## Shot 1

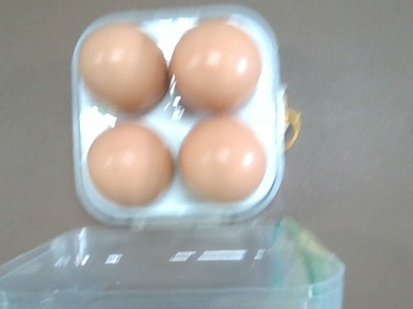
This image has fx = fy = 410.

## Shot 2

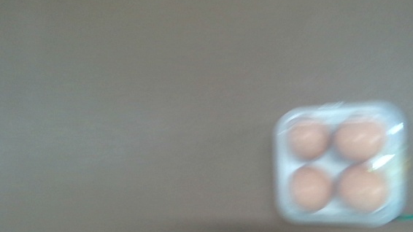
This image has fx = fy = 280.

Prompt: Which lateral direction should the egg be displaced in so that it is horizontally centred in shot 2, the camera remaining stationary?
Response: Left

